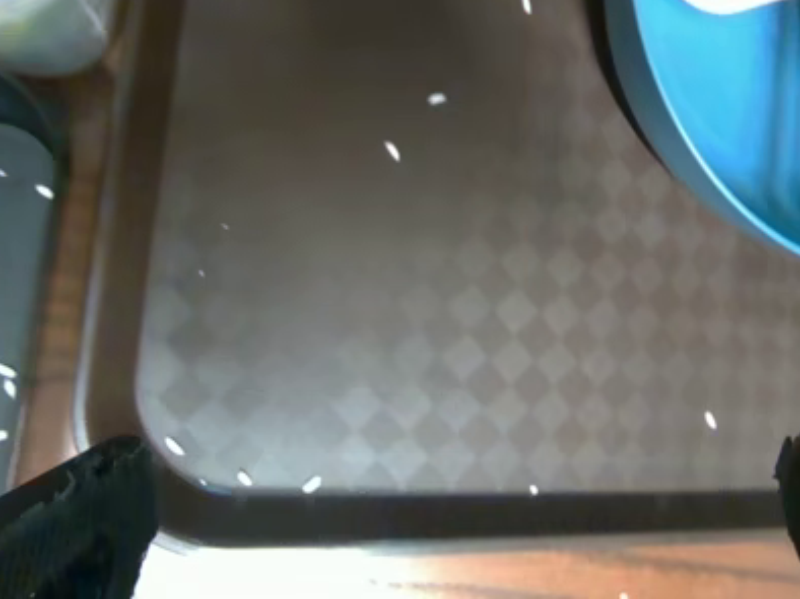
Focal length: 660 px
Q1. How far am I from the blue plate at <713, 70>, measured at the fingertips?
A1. It measures 22.1 cm.

